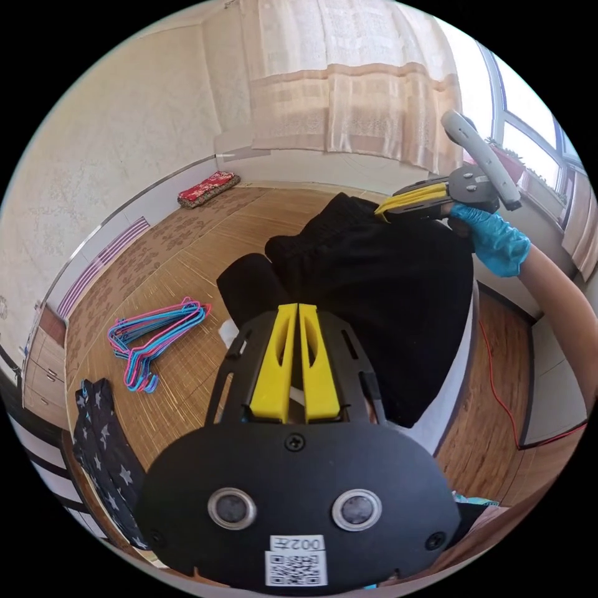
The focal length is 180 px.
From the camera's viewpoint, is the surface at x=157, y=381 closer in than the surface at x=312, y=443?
No

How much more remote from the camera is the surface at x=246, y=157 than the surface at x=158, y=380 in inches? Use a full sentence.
Along the depth axis, the surface at x=246, y=157 lies beyond the surface at x=158, y=380 by 29.2in.

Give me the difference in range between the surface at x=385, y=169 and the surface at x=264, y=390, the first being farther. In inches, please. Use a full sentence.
Compared with the surface at x=264, y=390, the surface at x=385, y=169 is farther from the lens by 25.3in.

